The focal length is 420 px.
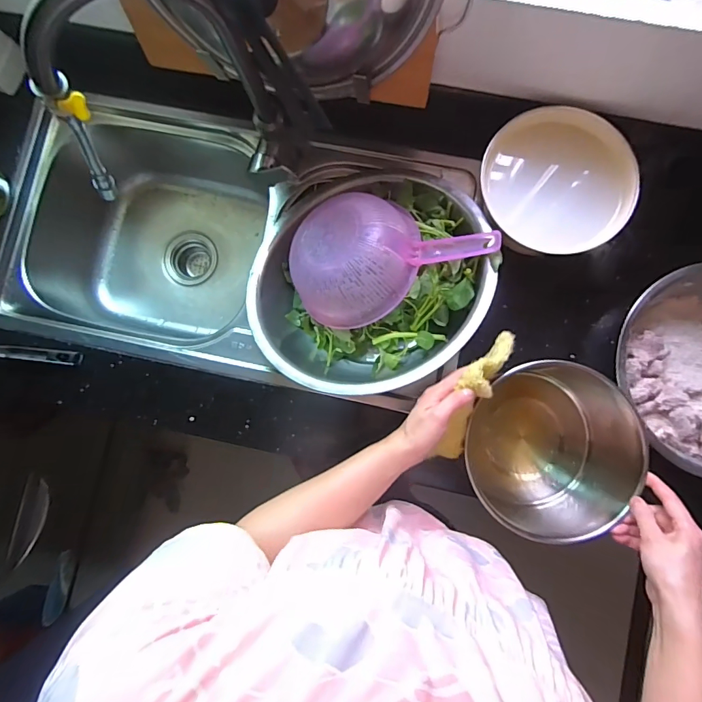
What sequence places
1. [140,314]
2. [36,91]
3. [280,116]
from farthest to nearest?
[140,314] > [280,116] > [36,91]

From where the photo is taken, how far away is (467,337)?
1.731ft

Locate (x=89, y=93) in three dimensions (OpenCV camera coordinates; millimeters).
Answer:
(-366, -362, 594)

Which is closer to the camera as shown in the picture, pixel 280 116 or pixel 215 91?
pixel 280 116

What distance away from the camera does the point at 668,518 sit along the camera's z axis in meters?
0.48

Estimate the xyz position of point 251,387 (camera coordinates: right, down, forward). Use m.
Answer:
(-0.152, 0.056, 0.657)

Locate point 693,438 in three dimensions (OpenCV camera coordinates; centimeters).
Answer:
(46.4, 11.7, 56.7)

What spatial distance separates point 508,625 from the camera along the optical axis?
0.34 metres

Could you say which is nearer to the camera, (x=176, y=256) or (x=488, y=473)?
(x=488, y=473)

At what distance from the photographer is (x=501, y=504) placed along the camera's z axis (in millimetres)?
625

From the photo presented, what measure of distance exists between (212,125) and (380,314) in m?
0.43

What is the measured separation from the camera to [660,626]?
430 millimetres

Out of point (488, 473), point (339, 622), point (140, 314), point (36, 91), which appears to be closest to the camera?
point (339, 622)

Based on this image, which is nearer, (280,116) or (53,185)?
(280,116)

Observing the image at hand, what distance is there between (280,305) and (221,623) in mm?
498

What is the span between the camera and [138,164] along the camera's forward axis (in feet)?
2.85

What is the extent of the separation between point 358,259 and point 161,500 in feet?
3.91

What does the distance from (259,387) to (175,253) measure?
429 mm

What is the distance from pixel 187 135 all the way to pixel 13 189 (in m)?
0.31

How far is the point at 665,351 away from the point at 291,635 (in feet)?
2.00

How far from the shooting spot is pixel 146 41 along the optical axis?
56.9 centimetres

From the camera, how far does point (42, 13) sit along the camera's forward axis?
34.9 centimetres

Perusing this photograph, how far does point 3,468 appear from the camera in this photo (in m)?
0.84
